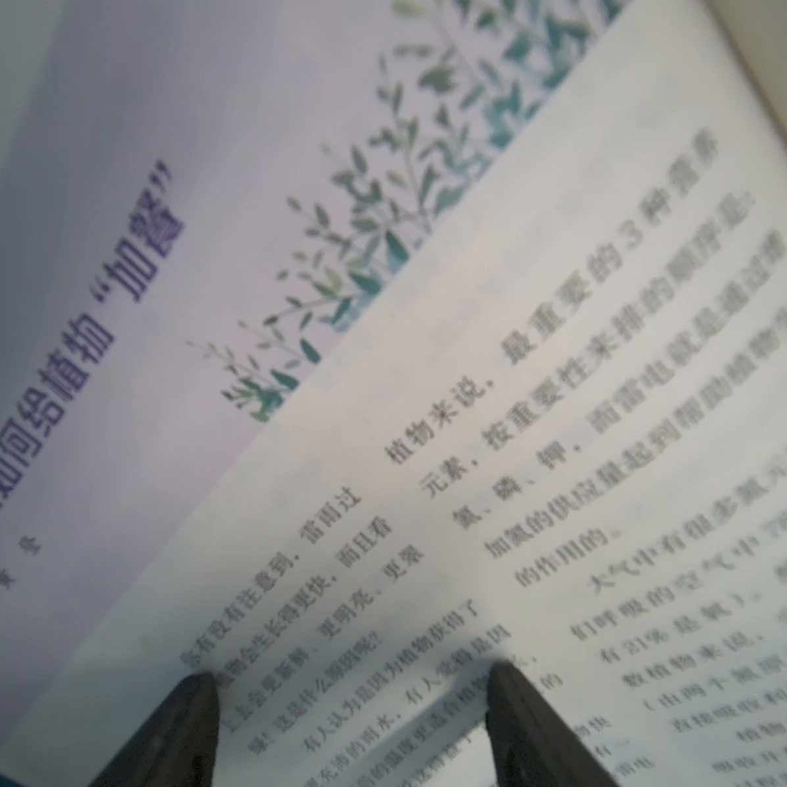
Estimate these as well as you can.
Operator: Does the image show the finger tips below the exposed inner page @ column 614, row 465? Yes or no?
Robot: Yes.
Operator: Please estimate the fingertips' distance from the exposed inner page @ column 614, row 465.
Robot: 6.3 cm in a straight line.
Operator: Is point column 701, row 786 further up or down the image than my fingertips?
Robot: In the image, point column 701, row 786 appears further down.
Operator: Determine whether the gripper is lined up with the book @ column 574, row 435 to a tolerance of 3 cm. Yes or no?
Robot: no
